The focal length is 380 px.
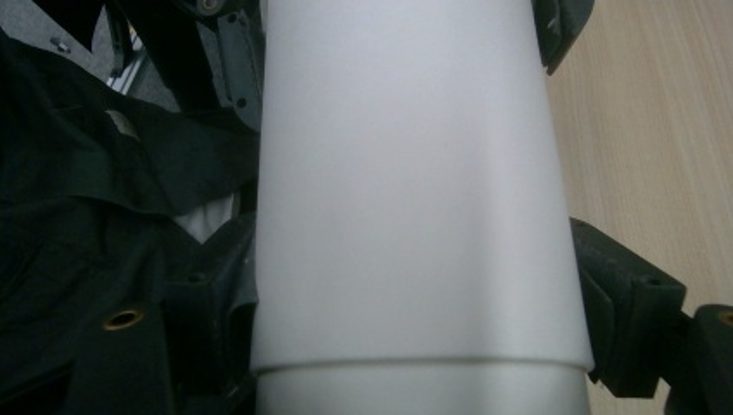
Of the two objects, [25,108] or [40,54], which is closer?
[25,108]

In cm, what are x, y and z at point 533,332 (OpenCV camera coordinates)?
(2.8, 2.1, 6.2)

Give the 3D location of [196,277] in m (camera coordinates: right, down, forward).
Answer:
(-0.031, 0.013, 0.068)

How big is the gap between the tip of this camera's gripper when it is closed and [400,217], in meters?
0.049

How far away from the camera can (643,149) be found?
7.96 inches

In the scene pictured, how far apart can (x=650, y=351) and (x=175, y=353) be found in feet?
0.281

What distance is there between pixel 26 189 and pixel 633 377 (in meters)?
0.327

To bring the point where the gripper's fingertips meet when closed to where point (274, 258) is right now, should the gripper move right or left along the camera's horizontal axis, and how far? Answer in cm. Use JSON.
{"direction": "left", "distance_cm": 2.6}

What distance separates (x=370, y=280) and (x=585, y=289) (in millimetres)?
47

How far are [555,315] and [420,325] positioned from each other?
25mm

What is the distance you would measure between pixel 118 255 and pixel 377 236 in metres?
0.271

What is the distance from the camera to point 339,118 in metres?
0.071

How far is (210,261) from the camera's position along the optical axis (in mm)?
73

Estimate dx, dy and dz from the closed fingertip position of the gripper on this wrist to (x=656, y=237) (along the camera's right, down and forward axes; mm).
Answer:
(133, 8, 70)

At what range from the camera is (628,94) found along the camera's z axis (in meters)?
0.217

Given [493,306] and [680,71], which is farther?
[680,71]

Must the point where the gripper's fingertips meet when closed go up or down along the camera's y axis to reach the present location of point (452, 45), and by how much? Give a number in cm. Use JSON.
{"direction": "up", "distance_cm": 3.8}

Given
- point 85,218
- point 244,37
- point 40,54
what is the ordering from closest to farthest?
point 244,37, point 85,218, point 40,54

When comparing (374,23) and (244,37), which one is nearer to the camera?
(374,23)

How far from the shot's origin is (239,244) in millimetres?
80

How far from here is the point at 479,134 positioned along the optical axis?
2.69 inches

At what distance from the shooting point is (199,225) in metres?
0.303

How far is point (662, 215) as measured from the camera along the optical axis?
18.6 cm

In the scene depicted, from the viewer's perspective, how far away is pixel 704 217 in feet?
0.604

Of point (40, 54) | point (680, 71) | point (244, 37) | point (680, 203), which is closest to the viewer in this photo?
point (244, 37)

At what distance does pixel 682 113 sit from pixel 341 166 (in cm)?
23.5

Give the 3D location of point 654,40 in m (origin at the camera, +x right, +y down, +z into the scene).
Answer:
(0.179, -0.104, 0.232)
